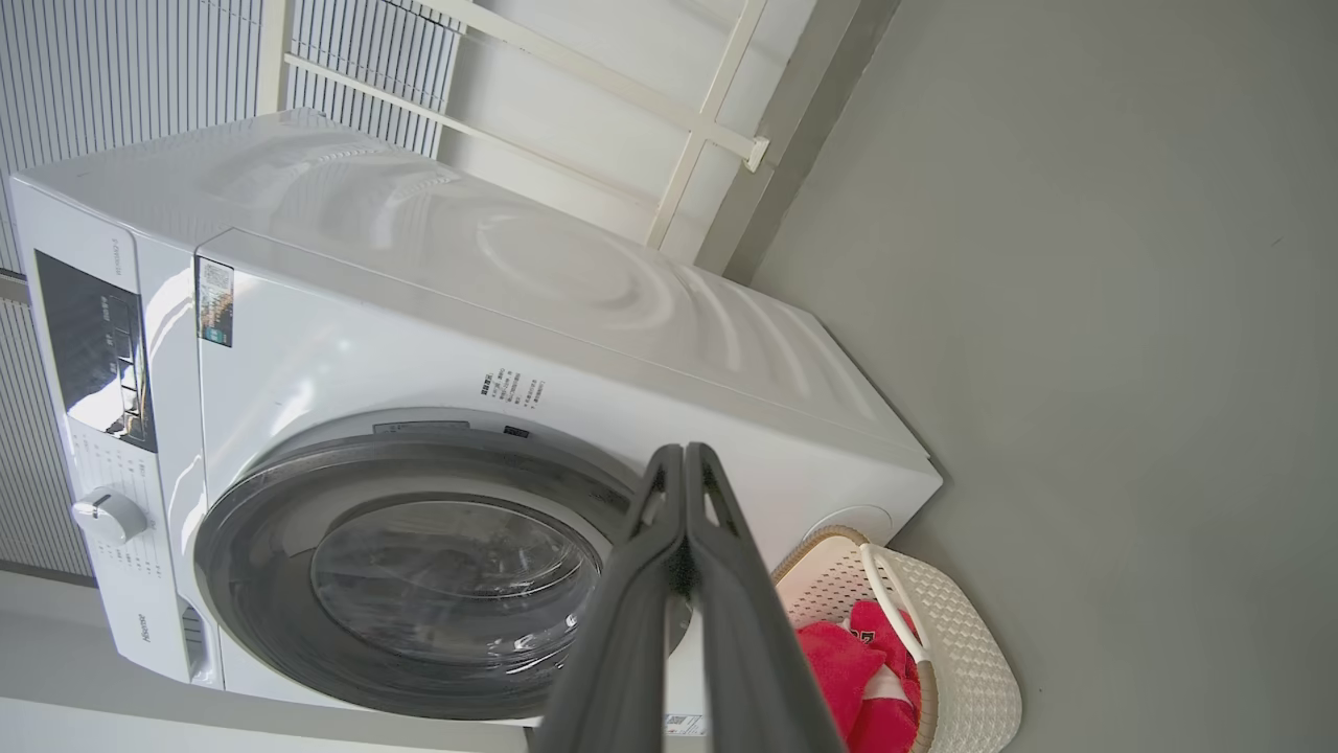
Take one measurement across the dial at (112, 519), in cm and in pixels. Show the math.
True size ≈ 5.4 cm
Edge pixels: (92, 491), (128, 541)
Apparent size = √((128 − 92)² + (541 − 491)²) = 62 px
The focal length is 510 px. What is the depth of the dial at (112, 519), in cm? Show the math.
Distance = focal length × true size ÷ apparent size = 510 × 5.4 ÷ 62 = 44.4 cm
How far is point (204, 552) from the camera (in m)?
0.423
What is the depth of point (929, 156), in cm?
75.8
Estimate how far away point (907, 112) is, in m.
0.835
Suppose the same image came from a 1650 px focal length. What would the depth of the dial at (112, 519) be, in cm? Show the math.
Distance = focal length × true size ÷ apparent size = 1650 × 5.4 ÷ 62 = 143.7 cm
